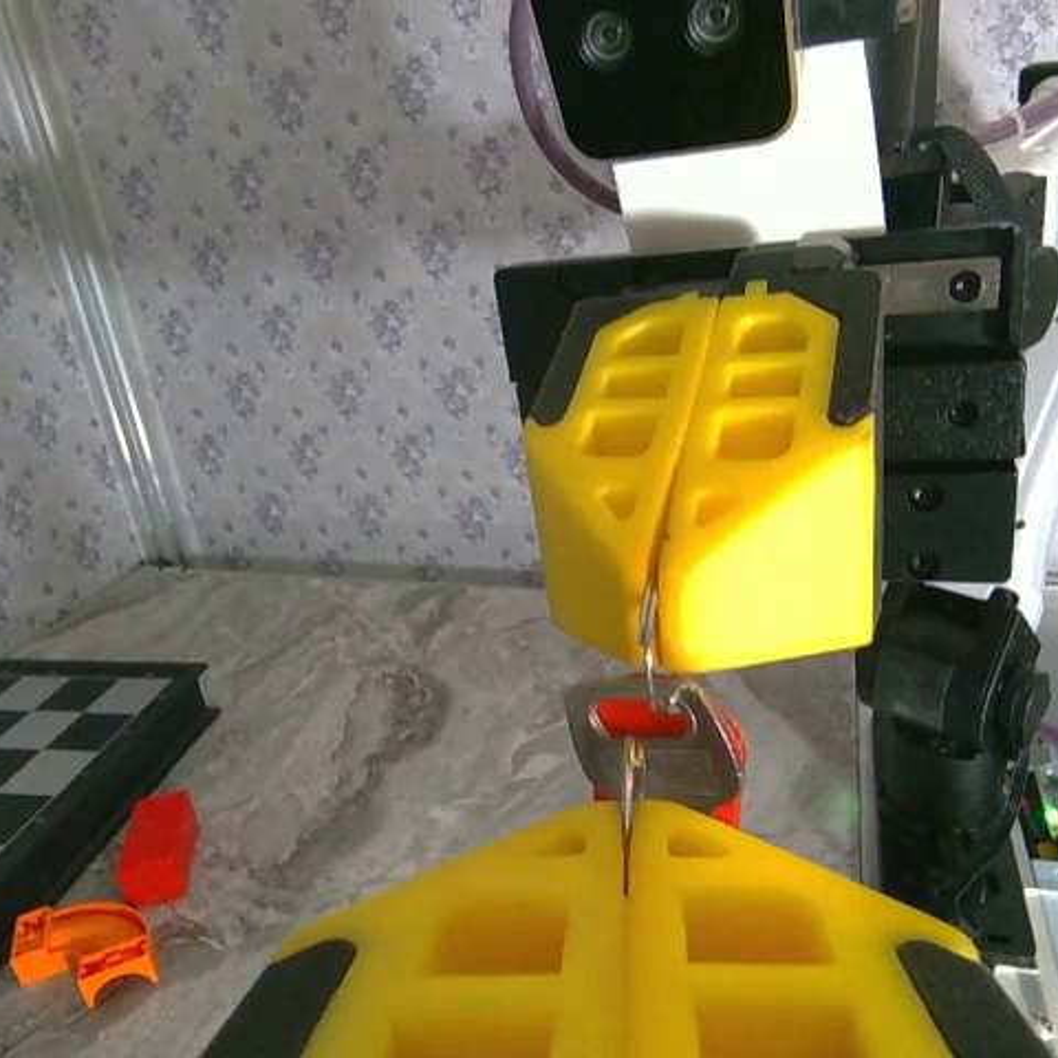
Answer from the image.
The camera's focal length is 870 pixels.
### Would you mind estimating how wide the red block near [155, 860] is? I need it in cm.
Roughly 3.6 cm.

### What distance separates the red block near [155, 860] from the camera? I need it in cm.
The red block near [155, 860] sits about 47.2 cm away.

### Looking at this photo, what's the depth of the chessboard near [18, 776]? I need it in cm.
It's roughly 52.4 cm from the lens.

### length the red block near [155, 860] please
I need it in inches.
I'd put the red block near [155, 860] at 2.5 in.

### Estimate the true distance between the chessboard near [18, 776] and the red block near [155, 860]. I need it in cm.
That's roughly 12.7 cm.

